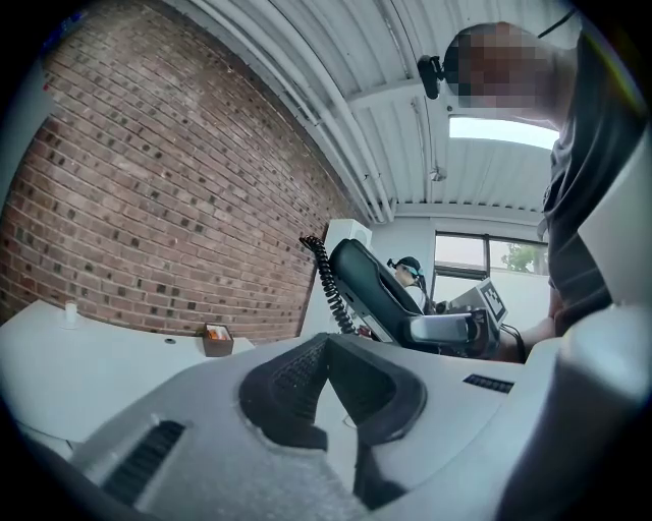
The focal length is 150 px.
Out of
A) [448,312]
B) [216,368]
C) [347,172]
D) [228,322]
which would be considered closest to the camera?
[216,368]

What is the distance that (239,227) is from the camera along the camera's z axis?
2.889ft

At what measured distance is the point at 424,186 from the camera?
2001mm

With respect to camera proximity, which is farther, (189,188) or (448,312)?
(189,188)

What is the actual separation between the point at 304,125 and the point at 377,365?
5.726ft

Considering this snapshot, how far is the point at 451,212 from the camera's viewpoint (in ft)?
6.793

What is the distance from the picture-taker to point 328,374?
0.320 feet

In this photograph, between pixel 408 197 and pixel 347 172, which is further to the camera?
pixel 408 197

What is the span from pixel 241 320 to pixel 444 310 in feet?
3.641

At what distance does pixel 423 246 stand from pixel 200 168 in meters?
2.794

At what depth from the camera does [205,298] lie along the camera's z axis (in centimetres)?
72.8

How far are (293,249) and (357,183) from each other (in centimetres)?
124.5

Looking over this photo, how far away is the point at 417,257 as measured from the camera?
7.328 feet

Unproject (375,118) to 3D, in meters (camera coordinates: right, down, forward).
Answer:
(0.525, -1.467, 1.244)

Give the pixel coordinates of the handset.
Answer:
[372,290]

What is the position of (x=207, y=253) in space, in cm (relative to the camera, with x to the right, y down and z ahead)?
(-65.5, -2.0, 73.0)

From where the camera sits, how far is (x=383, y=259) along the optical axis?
8.076 ft

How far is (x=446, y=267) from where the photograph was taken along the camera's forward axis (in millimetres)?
2203
